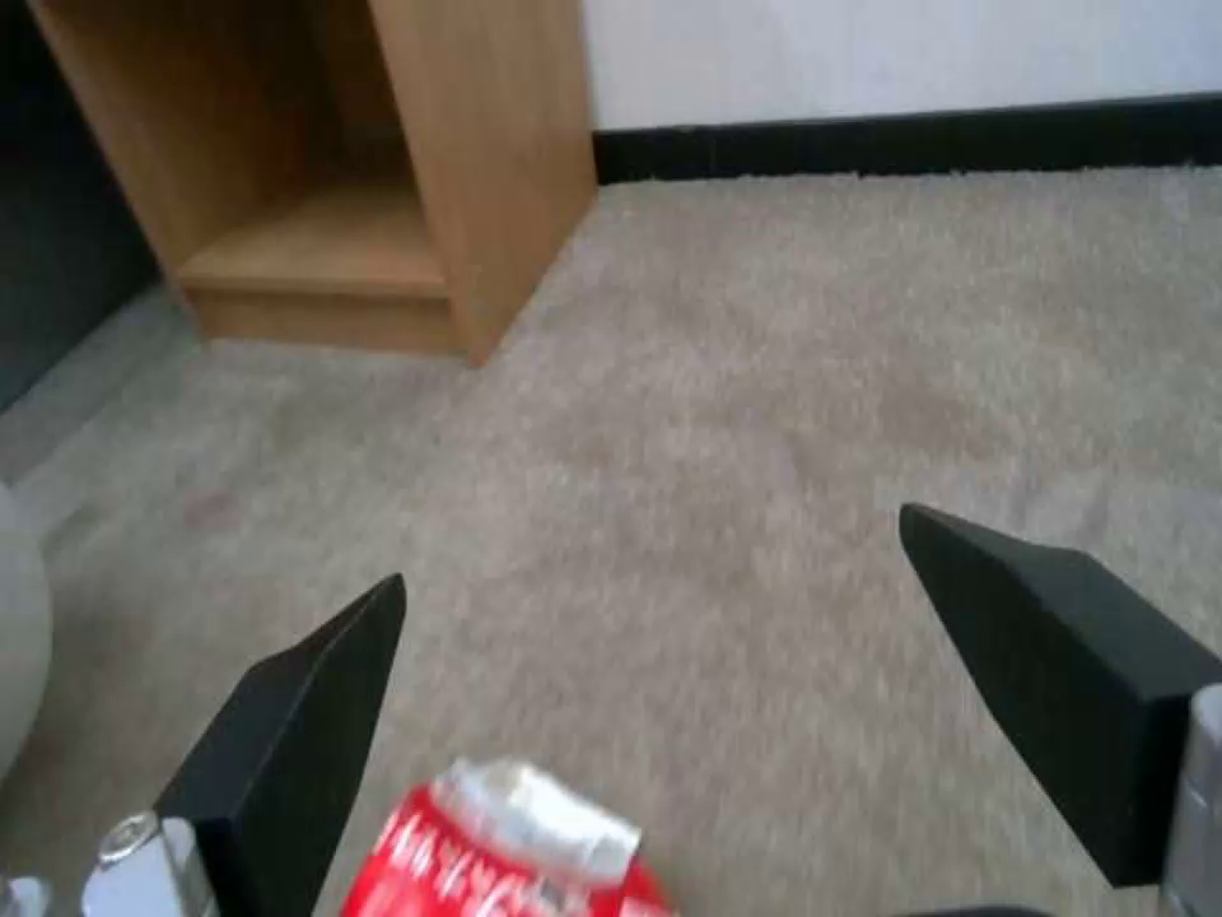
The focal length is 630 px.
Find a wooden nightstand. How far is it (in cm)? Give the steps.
Position in the image: (382, 192)
Edges: (119, 182), (596, 182)
Apparent size = 596 - 119 = 477 px
Real size: about 49.5 cm
Depth = focal length * real size / apparent size = 630 * 49.5 / 477 = 65.4 cm
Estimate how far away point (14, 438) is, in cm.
63.9
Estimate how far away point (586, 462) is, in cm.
46.2
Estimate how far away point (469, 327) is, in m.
0.556
